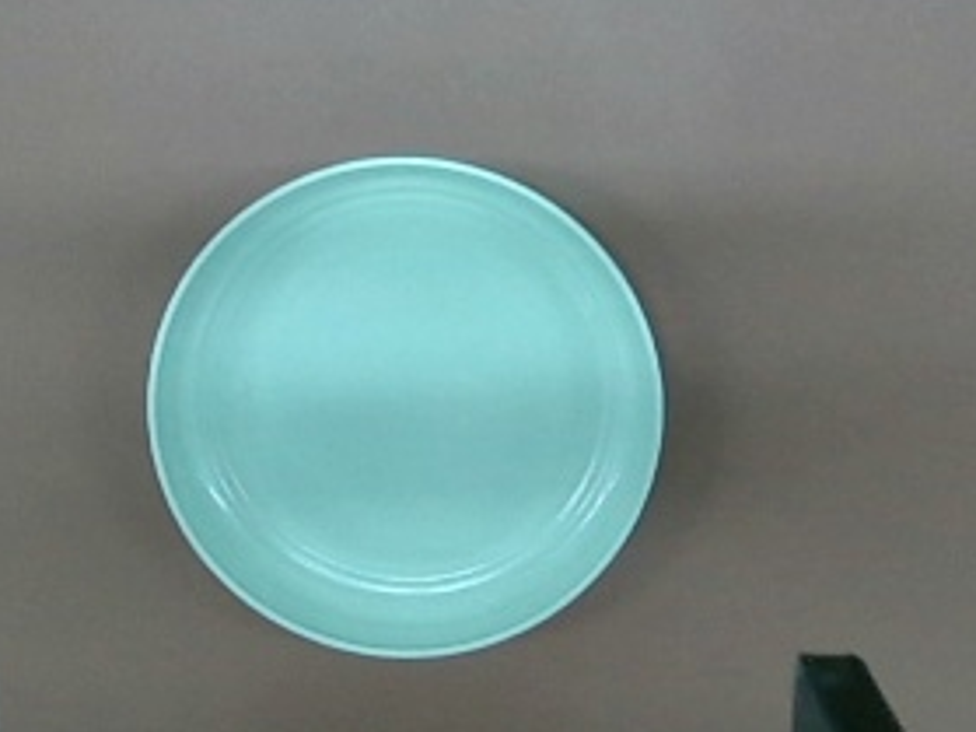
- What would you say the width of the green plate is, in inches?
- 7.8 inches
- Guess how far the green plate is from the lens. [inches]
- 21.4 inches
